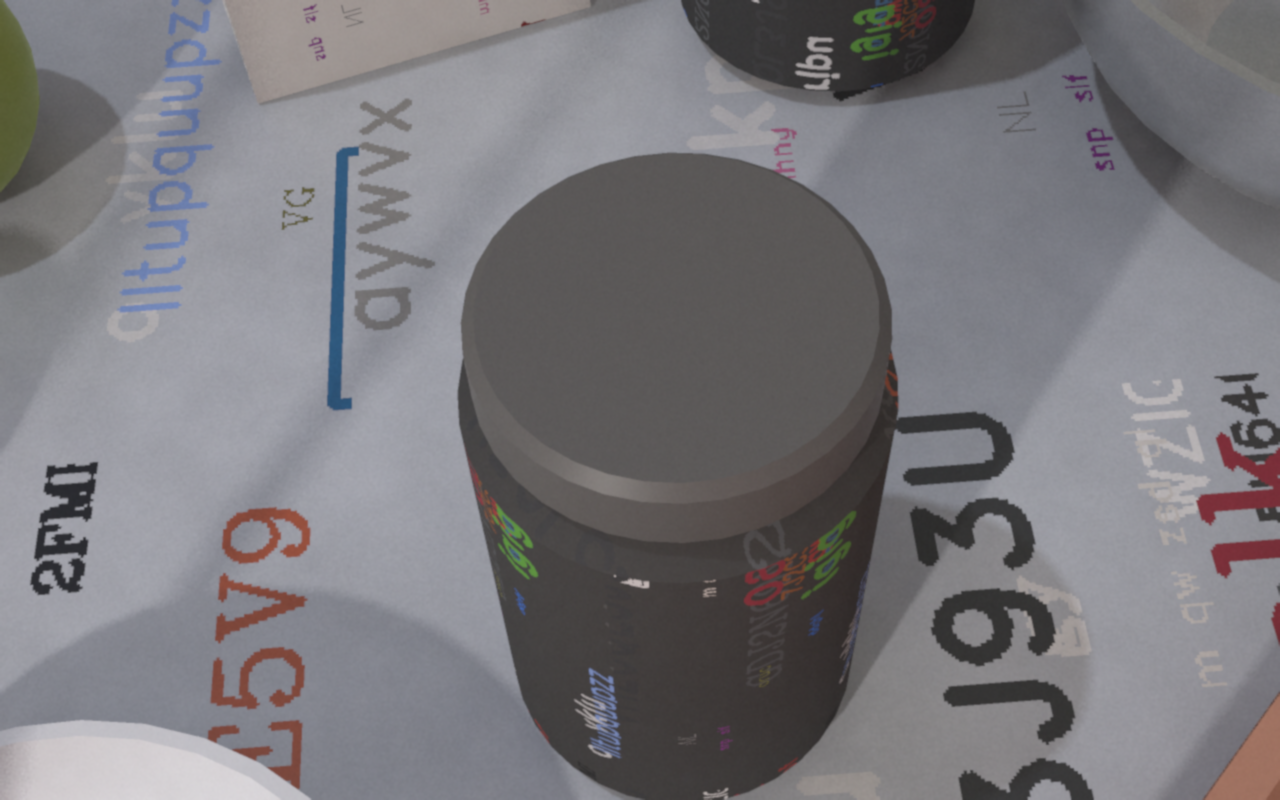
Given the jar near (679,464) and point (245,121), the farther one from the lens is point (245,121).
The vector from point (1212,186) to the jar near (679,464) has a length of 22.6 cm.
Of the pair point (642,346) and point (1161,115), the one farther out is point (1161,115).
